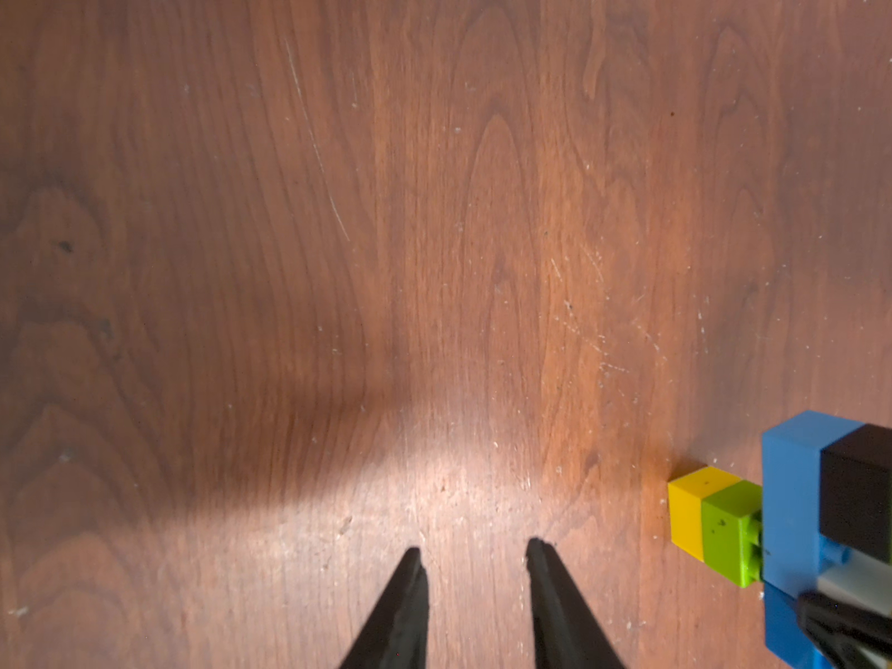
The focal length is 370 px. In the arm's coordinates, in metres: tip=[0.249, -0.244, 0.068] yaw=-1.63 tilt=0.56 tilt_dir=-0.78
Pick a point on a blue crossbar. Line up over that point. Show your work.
Blue crossbar: pixel (789, 498)
Spot straight below the gripper: (432, 467)
Offset right in the image ~ 0.128 m
Offset up in the image ~ -0.011 m
Image right, in the arm's axes = (cos(yaw), sin(yaw)) = (cos(-1.63), sin(-1.63)) = (-0.059, -0.998)
Image up, in the arm's axes = (-sin(yaw), cos(yaw)) = (0.998, -0.059)
Move = offset right * image right + offset up * image up = 0.128 * (-0.059, -0.998) + (-0.011) * (0.998, -0.059) = (-0.019, -0.127) m
Goal = tip + move = (0.249, -0.244) + (-0.019, -0.127) = (0.230, -0.371) m
Distance to move = sqrt((-0.019)**2 + (-0.127)**2) = 0.128 m
Already lined up (within 0.02 m)? 0.128 >= 0.02, so no
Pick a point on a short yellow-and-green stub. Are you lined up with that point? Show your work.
Short yellow-and-green stub: pixel (715, 521)
Spot straight below the gripper: (432, 467)
Offset right in the image ~ 0.127 m
Offset up in the image ~ -0.035 m
Image right, in the arm's axes = (cos(yaw), sin(yaw)) = (cos(-1.63), sin(-1.63)) = (-0.059, -0.998)
Image up, in the arm's axes = (-sin(yaw), cos(yaw)) = (0.998, -0.059)
Move = offset right * image right + offset up * image up = 0.127 * (-0.059, -0.998) + (-0.035) * (0.998, -0.059) = (-0.042, -0.125) m
Goal = tip + move = (0.249, -0.244) + (-0.042, -0.125) = (0.207, -0.369) m
Distance to move = sqrt((-0.042)**2 + (-0.125)**2) = 0.132 m
Lined up (within 0.02 m)? 0.132 >= 0.02, so no
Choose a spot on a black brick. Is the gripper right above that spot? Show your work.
Black brick: pixel (859, 498)
Spot straight below the gripper: (432, 467)
Offset right in the image ~ 0.131 m
Offset up in the image ~ -0.004 m
Image right, in the arm's axes = (cos(yaw), sin(yaw)) = (cos(-1.63), sin(-1.63)) = (-0.059, -0.998)
Image up, in the arm's axes = (-sin(yaw), cos(yaw)) = (0.998, -0.059)
Move = offset right * image right + offset up * image up = 0.131 * (-0.059, -0.998) + (-0.004) * (0.998, -0.059) = (-0.012, -0.131) m
Goal = tip + move = (0.249, -0.244) + (-0.012, -0.131) = (0.237, -0.375) m
Distance to move = sqrt((-0.012)**2 + (-0.131)**2) = 0.132 m
Lined up (within 0.02 m)? 0.132 >= 0.02, so no
